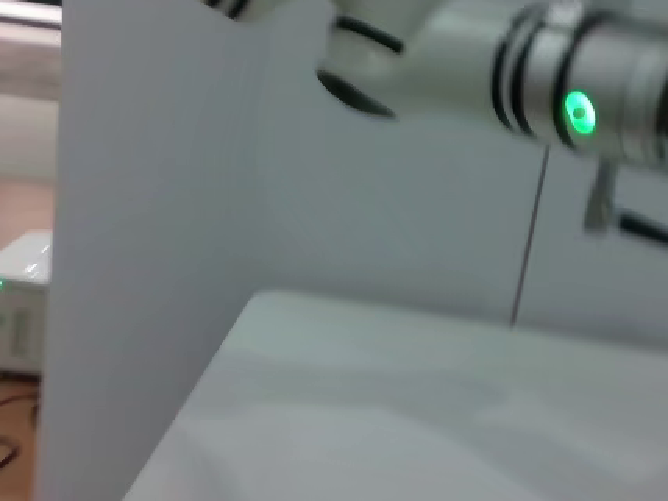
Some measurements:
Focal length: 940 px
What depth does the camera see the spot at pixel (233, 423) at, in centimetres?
Maybe 53.8 cm.
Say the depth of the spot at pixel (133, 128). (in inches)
Roughly 29.2 in from the viewpoint.
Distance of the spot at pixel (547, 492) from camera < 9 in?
Nope
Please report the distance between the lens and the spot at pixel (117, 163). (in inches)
Approximately 29.6 in.
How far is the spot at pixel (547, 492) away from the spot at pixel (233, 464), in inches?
Somewhere around 6.8 in.
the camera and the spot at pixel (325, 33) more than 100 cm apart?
Nope
